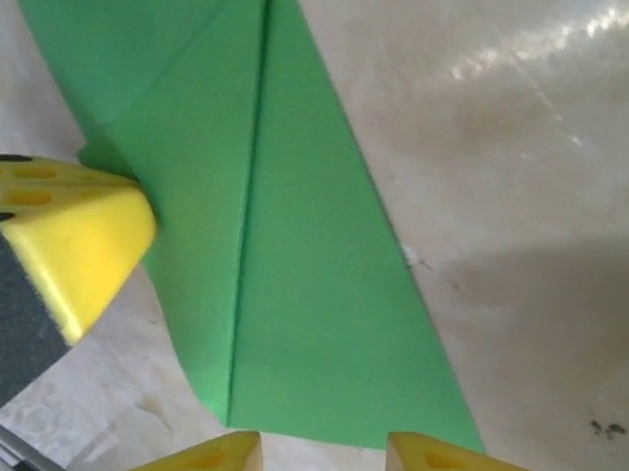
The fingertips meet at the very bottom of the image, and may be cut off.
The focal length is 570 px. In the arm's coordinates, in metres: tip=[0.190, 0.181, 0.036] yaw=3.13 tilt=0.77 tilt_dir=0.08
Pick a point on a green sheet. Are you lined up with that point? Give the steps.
Green sheet: pixel (158, 0)
Going straight down, the gripper lands at: (421, 375)
Error right in the picture ≈ -0.074 m
Error up in the picture ≈ 0.062 m
Picture right, in the arm's axes = (cos(yaw), sin(yaw)) = (cos(3.13), sin(3.13)) = (-1.000, 0.012)
Picture up, in the arm's axes = (-sin(yaw), cos(yaw)) = (-0.012, -1.000)
Move = error right × picture right + error up × picture up = -0.074 × (-1.000, 0.012) + 0.062 × (-0.012, -1.000) = (0.073, -0.063) m
New position = tip + move = (0.190, 0.181) + (0.073, -0.063) = (0.263, 0.118) m
Distance to move = √(0.073² + (-0.063)²) = 0.096 m
Lined up (within 0.02 m)? 0.096 ≥ 0.02, so no
